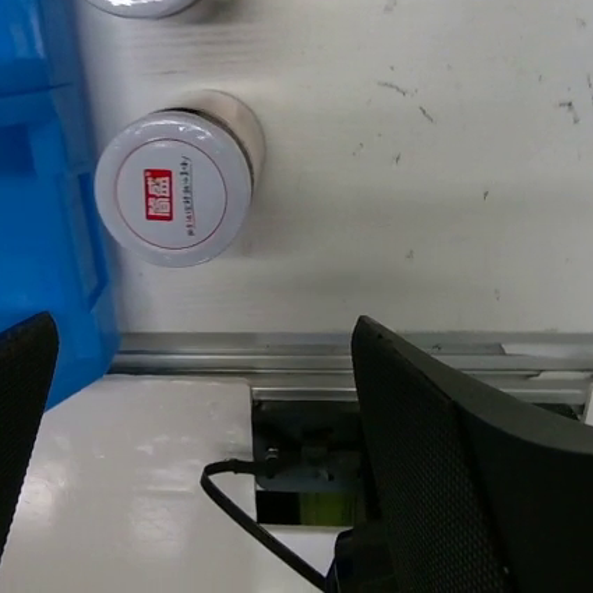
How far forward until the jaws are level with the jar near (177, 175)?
about 0.075 m
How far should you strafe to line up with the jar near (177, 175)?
0.012 m to the left
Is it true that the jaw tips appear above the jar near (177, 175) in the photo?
no
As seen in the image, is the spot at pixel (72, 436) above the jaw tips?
no
